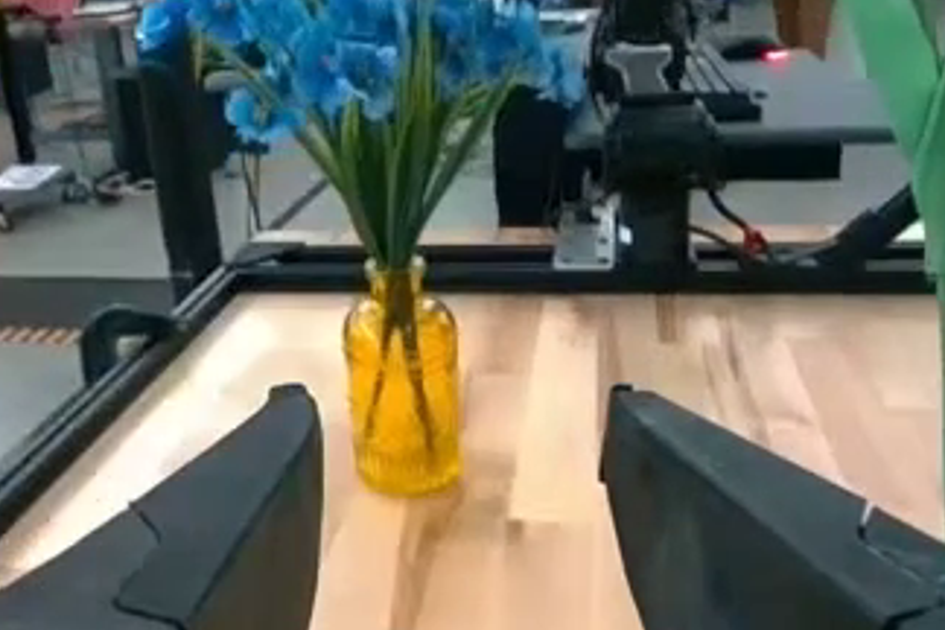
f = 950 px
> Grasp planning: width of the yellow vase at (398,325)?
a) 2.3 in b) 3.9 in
a)
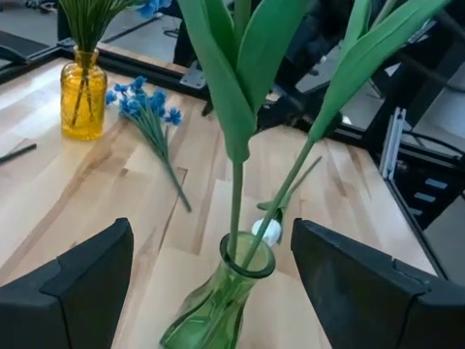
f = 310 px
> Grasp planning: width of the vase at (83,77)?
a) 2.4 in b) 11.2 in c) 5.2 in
a)
